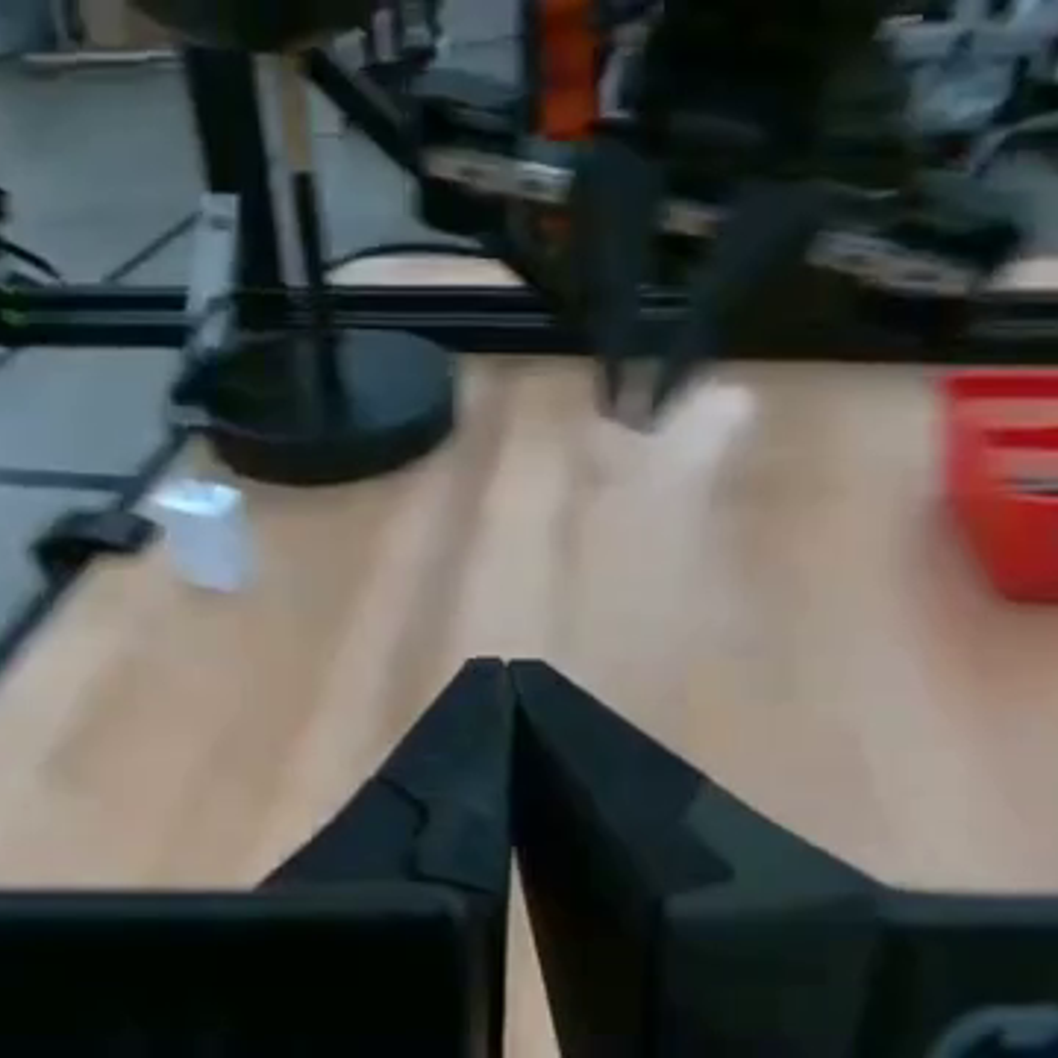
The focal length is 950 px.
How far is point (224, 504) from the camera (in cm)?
41.8
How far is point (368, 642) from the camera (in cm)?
40.0
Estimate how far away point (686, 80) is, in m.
0.28
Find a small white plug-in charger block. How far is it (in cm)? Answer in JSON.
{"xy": [201, 512], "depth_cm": 41.6}
